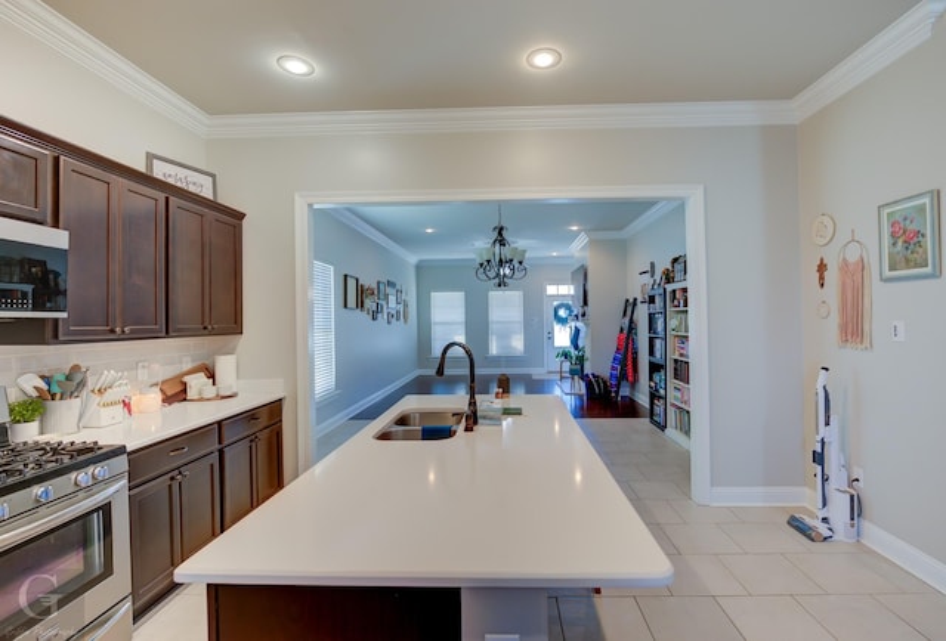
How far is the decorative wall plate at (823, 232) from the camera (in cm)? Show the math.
Edge pixels: (823, 213), (823, 246)
True size ≈ 22.8 cm
Size in pixels = 246 − 213 = 33 px
Focal length ≈ 440 px
Depth = focal length × true size / size in pixels = 440 × 22.8 / 33 = 304.0 cm
